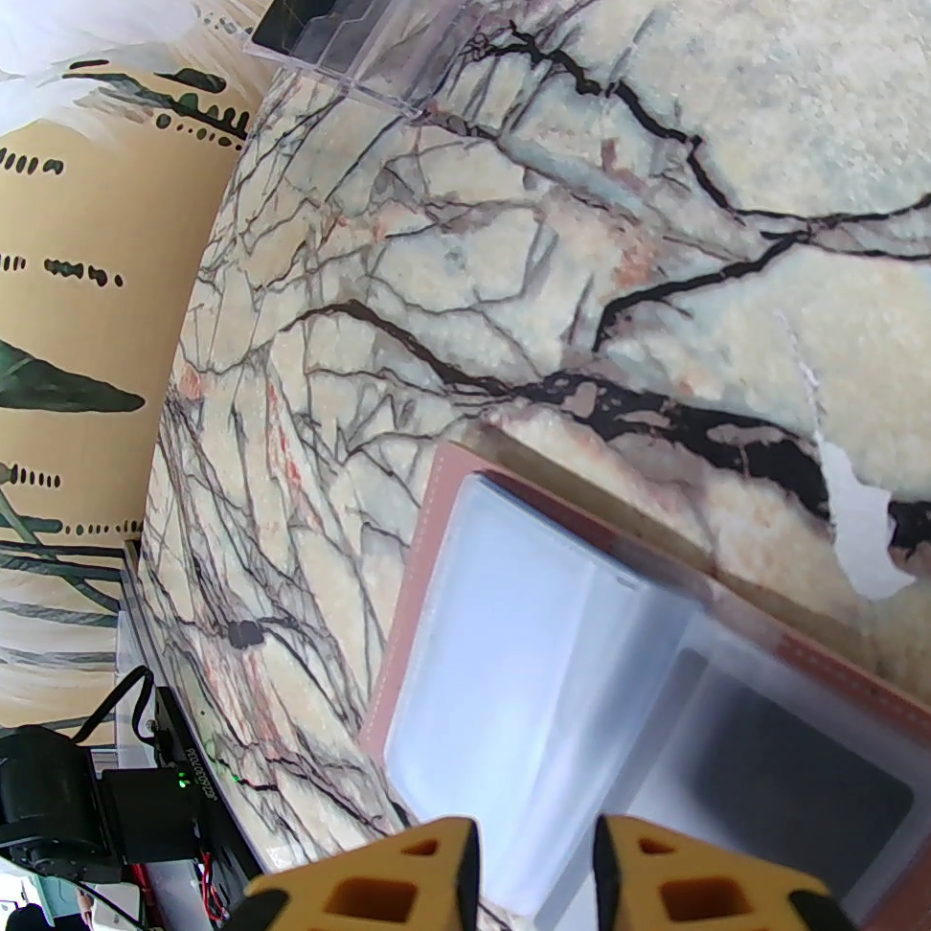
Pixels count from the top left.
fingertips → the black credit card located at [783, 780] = 0.041 m
